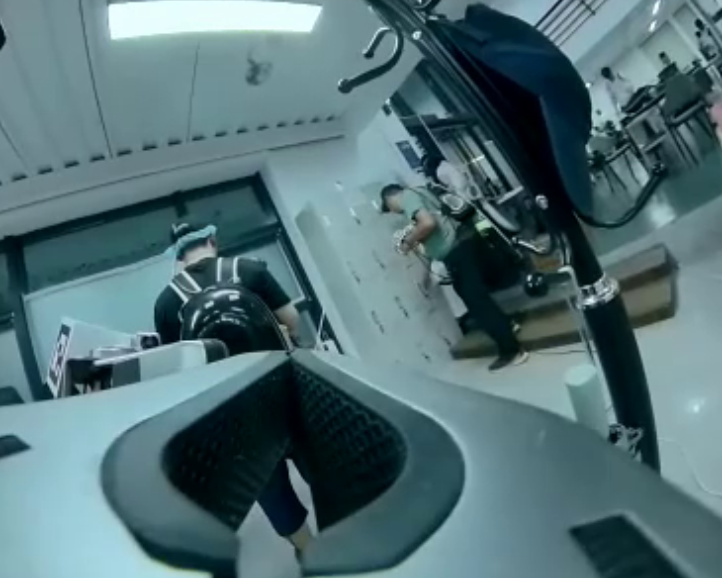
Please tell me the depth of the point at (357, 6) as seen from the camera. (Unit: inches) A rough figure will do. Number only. 64
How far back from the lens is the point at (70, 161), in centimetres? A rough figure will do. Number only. 153
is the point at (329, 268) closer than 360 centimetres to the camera yes
